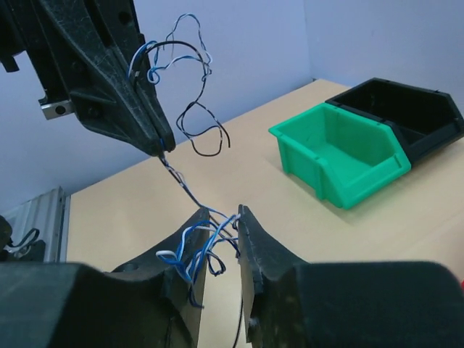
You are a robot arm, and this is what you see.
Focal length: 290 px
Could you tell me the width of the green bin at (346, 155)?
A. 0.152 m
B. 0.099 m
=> A.
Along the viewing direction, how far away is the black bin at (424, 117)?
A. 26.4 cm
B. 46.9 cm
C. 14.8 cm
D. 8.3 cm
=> B.
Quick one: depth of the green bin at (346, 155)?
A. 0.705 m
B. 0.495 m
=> B.
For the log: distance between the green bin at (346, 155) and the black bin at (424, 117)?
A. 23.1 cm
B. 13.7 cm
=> B.
